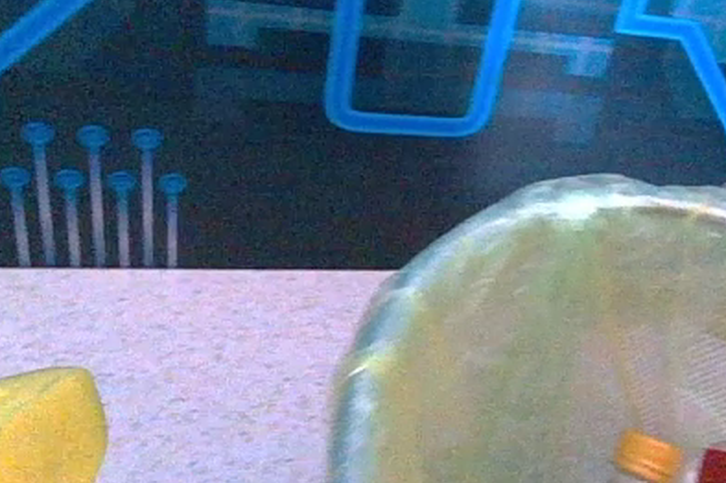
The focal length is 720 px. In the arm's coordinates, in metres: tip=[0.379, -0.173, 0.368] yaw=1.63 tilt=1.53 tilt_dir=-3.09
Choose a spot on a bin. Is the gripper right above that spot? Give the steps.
Bin: at (647, 295)
Where the gripper would land: below the picture
Gap right in the picture ≈ 0.112 m
Gap up in the picture ≈ 0.180 m
Picture right, in the arm's axes = (cos(yaw), sin(yaw)) = (cos(1.63), sin(1.63)) = (-0.059, 0.998)
Picture up, in the arm's axes = (-sin(yaw), cos(yaw)) = (-0.998, -0.059)
Move = gap right · picture right + gap up · picture up = 0.112 · (-0.059, 0.998) + 0.180 · (-0.998, -0.059) = (-0.186, 0.101) m
Target = tip + move = (0.379, -0.173) + (-0.186, 0.101) = (0.193, -0.072) m
Length of the move = √((-0.186)² + 0.101²) = 0.212 m
Lined up (within 0.02 m)? 0.212 ≥ 0.02, so no
